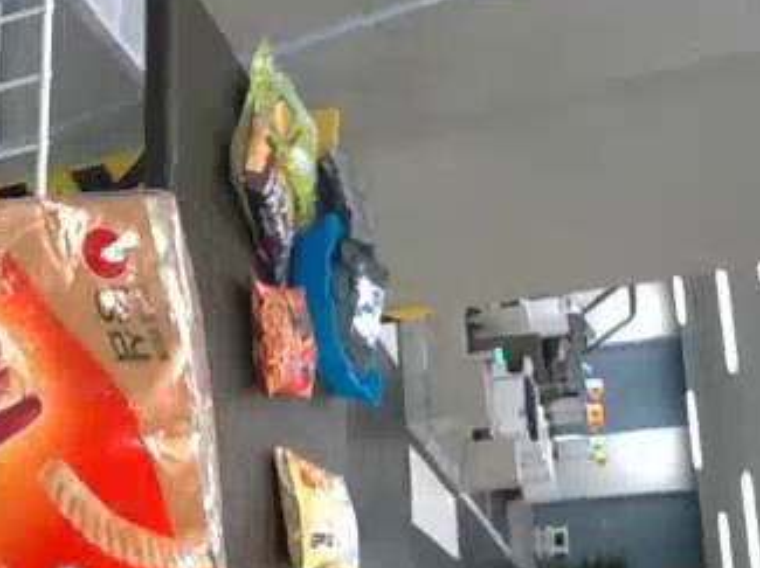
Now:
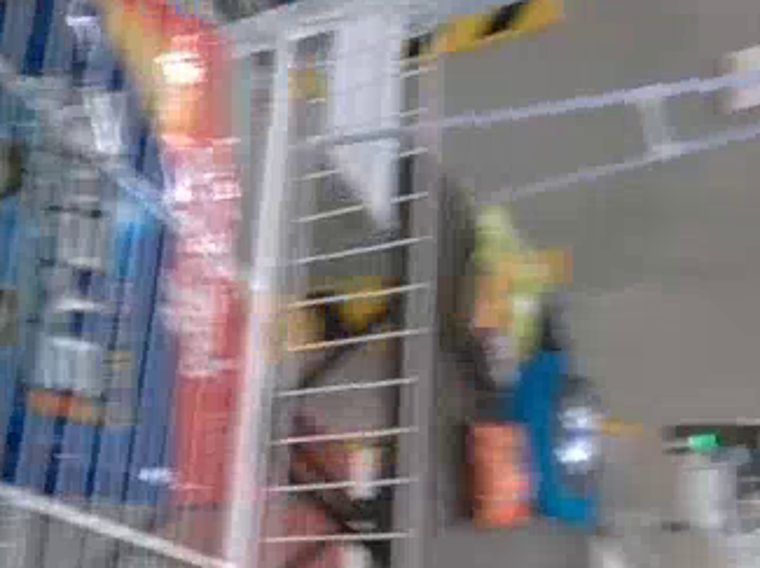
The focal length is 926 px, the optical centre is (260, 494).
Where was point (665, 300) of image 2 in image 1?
[448, 161]
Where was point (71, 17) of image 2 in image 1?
out of view
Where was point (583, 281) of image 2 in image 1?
[359, 143]
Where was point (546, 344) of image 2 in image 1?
[324, 208]
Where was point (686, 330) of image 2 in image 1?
[471, 196]
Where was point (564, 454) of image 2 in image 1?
[351, 325]
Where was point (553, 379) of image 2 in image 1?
[335, 243]
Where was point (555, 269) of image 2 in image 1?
[328, 132]
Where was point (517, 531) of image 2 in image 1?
[309, 408]
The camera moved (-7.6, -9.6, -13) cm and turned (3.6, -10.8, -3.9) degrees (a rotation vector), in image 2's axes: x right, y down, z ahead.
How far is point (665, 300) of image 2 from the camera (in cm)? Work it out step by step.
In image 1: (448, 161)
Lens distortion: small
Without the rotation = (448, 161) rotated by (-3.6, 10.8, 3.9) degrees = (655, 228)
Disparity in y = 228 − 300 = -72 px
Pixels from centre = 228 − 494 = -266 px
Depth = (focal length × move down − pixels from centre × move ahead) / disparity = (926 × (-9.6) − (-266) × (-13)) / (-72) = (-8889.6 − 3458) / (-72) = -12347.6 / (-72) = 171.5 cm
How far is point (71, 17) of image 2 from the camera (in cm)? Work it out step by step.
In image 1: out of view, so can't triangulate
Depth by eye ≈ 47.0 cm
